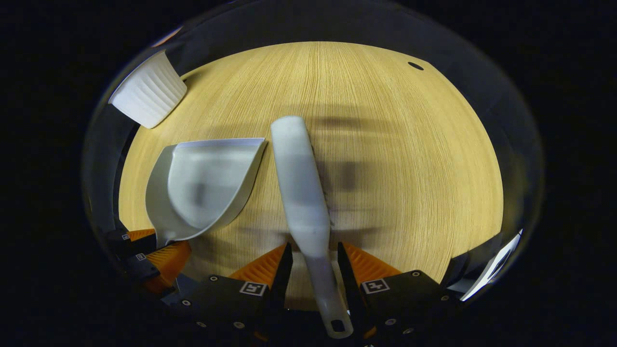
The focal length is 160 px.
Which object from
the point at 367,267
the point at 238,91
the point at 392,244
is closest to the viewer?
the point at 367,267

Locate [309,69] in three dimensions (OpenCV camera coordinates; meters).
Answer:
(0.000, -0.230, 0.222)

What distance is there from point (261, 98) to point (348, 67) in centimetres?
18.5

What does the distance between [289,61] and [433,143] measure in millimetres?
319

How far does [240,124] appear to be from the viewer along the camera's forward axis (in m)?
0.197

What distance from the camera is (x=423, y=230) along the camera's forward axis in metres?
0.151

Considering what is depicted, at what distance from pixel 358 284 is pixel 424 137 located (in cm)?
22.9

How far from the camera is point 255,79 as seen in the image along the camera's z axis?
22.1cm

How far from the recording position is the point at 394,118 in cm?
18.8

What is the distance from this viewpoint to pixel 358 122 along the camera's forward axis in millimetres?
190

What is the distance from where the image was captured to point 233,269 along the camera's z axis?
0.148 m

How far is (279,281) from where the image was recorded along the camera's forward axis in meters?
0.086

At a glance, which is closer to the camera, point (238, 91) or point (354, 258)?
point (354, 258)

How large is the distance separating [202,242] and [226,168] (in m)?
0.123

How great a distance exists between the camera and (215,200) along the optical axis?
6.74 inches

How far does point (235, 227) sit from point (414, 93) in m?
0.388

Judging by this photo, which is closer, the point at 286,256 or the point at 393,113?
the point at 286,256

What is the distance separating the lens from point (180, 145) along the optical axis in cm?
19.1

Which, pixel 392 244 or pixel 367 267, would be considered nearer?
pixel 367 267

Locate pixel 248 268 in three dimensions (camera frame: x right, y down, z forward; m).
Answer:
(-0.047, 0.080, 0.092)

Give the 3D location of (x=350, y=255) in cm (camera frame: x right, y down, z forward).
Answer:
(3.5, 7.6, 11.4)

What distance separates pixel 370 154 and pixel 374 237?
114 millimetres

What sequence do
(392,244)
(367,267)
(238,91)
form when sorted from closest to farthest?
(367,267) < (392,244) < (238,91)
